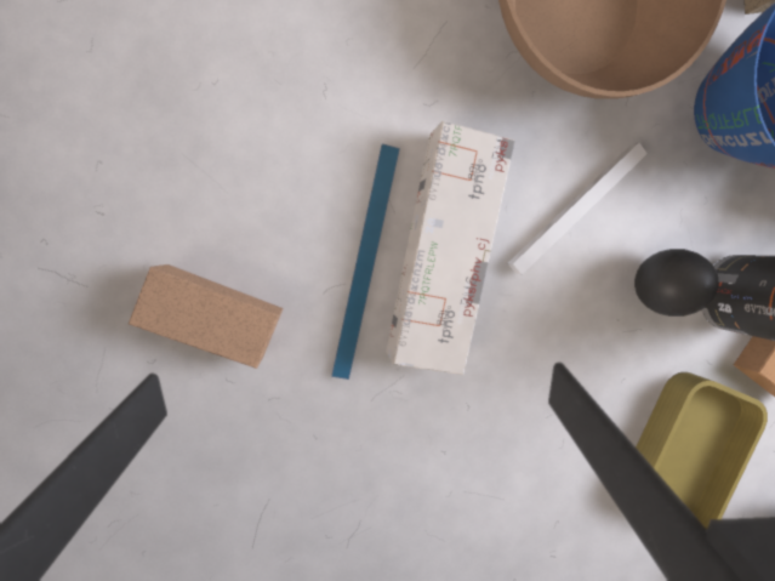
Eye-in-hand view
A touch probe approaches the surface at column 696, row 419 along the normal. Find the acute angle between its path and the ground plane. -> Around 90 degrees.
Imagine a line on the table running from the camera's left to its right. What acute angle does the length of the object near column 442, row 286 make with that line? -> Around 79 degrees.
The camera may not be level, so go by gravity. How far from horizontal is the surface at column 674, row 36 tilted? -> Around 57 degrees.
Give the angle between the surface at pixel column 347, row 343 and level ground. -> Around 0 degrees.
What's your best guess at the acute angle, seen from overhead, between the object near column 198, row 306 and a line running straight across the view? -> Around 23 degrees.
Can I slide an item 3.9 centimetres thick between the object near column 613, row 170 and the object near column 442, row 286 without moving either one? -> No.
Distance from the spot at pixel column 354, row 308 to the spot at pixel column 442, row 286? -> Around 5.5 centimetres.
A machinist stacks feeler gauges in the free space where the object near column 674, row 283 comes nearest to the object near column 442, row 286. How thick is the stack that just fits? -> Around 10.4 centimetres.
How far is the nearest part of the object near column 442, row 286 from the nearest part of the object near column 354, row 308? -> Around 1.6 centimetres.
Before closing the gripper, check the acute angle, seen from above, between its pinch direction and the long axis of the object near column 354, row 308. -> Around 76 degrees.
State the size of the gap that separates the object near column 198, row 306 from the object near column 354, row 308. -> Around 3.6 centimetres.
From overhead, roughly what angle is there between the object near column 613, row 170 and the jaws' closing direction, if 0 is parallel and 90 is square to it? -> Around 42 degrees.
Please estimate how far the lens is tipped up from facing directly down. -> Around 11 degrees.
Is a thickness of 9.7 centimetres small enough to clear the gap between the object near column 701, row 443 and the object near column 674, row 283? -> No.
